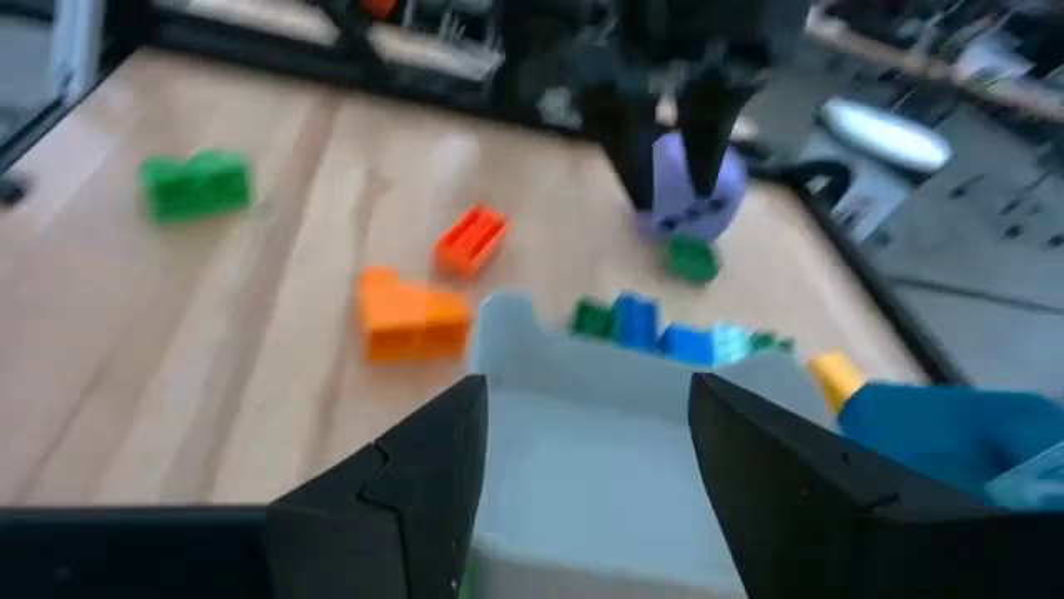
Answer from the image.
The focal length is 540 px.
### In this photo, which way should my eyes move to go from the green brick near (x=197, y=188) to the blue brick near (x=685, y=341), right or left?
Right.

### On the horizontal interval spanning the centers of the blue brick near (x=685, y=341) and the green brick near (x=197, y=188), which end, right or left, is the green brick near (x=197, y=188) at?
Left.

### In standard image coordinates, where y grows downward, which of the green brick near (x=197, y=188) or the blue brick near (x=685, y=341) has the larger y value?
The blue brick.

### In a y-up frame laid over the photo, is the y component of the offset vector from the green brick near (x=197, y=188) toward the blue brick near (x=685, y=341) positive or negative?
Negative.

